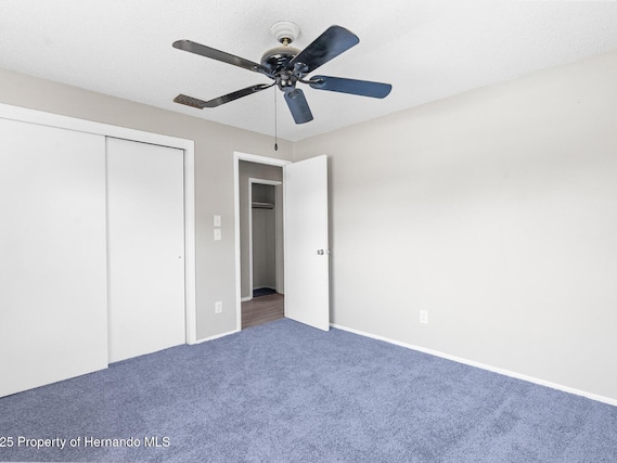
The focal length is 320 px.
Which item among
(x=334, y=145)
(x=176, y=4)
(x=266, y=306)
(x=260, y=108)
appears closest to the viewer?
(x=176, y=4)

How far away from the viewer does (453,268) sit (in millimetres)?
2766

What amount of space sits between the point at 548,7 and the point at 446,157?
4.20ft

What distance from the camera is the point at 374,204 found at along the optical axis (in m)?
3.36

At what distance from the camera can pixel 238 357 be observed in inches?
116

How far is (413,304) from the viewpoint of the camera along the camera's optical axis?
10.0 feet

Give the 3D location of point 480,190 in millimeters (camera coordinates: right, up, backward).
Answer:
(1439, 343, -2596)

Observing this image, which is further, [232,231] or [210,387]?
[232,231]

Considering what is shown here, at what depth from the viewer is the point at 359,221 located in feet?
11.5

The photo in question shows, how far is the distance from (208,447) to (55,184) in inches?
89.0

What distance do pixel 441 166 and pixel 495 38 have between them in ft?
3.61

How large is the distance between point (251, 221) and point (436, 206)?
10.4 ft

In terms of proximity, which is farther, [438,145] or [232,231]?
[232,231]

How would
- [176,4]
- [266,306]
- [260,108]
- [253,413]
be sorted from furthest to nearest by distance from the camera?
[266,306] → [260,108] → [253,413] → [176,4]

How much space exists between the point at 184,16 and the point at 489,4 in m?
1.63

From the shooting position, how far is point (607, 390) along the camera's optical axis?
2046mm

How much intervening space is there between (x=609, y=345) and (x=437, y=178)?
5.58 feet

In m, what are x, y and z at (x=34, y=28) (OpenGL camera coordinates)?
(-1.58, 1.17, -1.90)

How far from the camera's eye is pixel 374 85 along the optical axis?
1795 millimetres

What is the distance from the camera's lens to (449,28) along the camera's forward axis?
183 cm

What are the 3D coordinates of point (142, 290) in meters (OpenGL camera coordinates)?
(-1.56, -0.55, -3.07)

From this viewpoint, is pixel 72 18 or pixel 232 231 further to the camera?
pixel 232 231

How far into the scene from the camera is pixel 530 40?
75.7 inches
